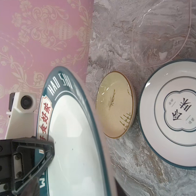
Input: The pale yellow plate @ 114,104: less than 50 inches from camera?
A: No
B: Yes
Output: B: Yes
Input: In this photo, does the spot at 156,85 lie less than 6.9 inches from the point the shot was taken from?
A: Yes
B: No
Output: B: No
Input: Looking at this photo, is the spot at 129,30 farther from the camera than the spot at 180,26?
A: No
B: Yes
Output: B: Yes
Input: Between the spot at 194,183 and the spot at 150,12, what's closest to the camera?
A: the spot at 194,183
B: the spot at 150,12
Output: A: the spot at 194,183
Input: What's the distance from my viewpoint to the spot at 173,43?
A: 8 inches
B: 14 inches
Output: B: 14 inches
Input: Quick one: depth of the spot at 138,157?
A: 10 inches
B: 6 inches
C: 17 inches
D: 28 inches
Output: C: 17 inches
